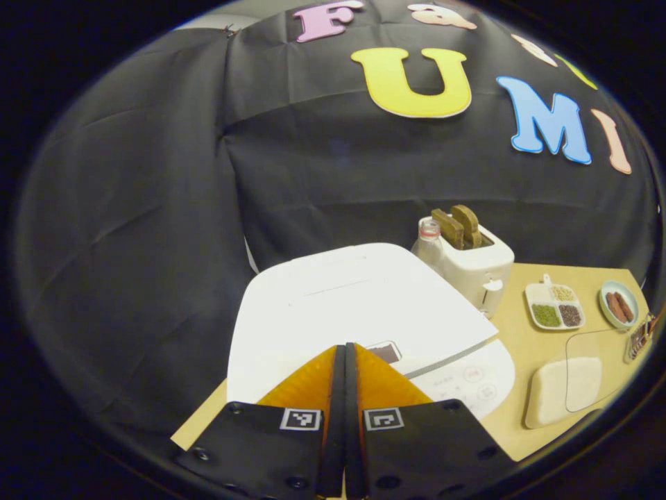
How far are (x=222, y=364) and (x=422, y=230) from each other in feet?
2.80

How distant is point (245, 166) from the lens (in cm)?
70.9

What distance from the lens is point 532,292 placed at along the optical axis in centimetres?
36.3

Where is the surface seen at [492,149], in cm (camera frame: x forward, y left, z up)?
(44.3, -44.6, 32.7)

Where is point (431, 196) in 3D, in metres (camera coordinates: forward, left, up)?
(0.578, -0.281, 0.176)

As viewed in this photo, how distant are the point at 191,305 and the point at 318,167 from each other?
646mm

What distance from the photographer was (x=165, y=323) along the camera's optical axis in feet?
1.63

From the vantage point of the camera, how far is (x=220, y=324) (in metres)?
0.70

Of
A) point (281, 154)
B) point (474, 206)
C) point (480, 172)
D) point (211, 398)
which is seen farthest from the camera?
point (281, 154)

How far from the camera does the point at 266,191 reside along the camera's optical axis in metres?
0.73

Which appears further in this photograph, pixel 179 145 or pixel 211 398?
pixel 179 145

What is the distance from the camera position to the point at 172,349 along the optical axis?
1.627 feet

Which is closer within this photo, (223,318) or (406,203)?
(406,203)

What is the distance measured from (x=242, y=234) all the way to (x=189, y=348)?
52.0cm

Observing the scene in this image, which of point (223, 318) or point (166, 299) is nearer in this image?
point (166, 299)

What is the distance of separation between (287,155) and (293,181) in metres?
0.10

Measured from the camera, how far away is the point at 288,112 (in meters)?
0.57

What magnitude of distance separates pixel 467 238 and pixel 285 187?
57.7 centimetres

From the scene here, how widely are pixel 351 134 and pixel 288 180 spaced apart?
10.36 inches

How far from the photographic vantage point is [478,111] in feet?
1.31

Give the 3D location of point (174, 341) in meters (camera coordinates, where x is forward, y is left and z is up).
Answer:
(0.512, 0.509, -0.322)

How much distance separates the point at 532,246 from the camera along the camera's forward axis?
519 mm

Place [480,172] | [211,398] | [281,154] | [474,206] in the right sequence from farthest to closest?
1. [281,154]
2. [474,206]
3. [480,172]
4. [211,398]
